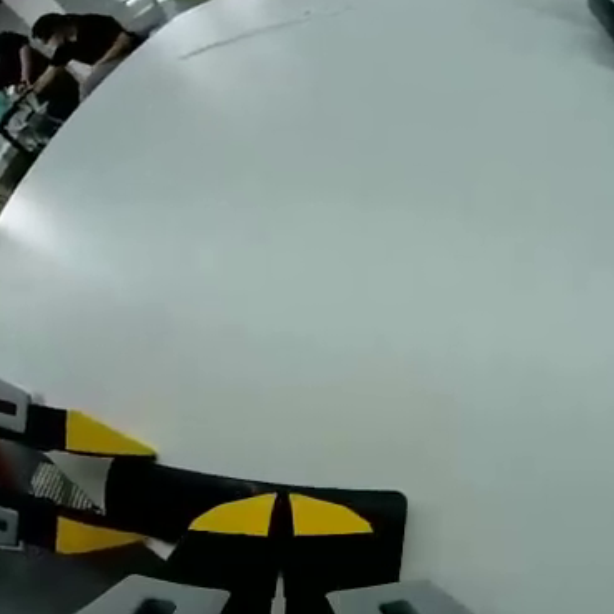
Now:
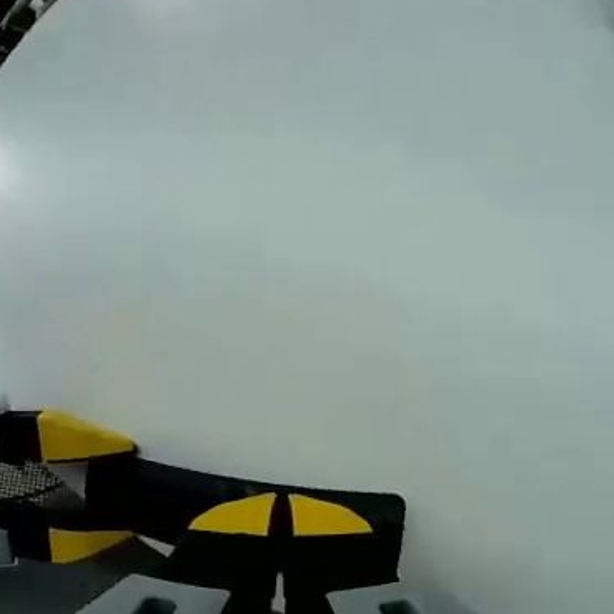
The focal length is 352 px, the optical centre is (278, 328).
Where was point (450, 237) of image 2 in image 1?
[448, 271]
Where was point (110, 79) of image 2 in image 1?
[156, 152]
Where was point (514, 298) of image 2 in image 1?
[513, 319]
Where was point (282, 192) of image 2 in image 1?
[301, 245]
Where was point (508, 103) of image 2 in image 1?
[499, 148]
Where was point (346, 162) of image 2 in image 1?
[356, 216]
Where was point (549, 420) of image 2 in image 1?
[561, 433]
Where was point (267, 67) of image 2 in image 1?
[290, 140]
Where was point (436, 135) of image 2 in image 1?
[434, 185]
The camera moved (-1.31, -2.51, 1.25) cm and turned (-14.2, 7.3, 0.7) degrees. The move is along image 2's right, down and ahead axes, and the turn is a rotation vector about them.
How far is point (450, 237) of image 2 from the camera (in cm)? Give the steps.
Match in image 1: (448, 271)
Lens distortion: too large to triangulate
Depth by eye ≈ 13.2 cm
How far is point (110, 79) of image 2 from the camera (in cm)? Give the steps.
Match in image 1: (156, 152)
Lens distortion: too large to triangulate
Depth by eye ≈ 22.7 cm
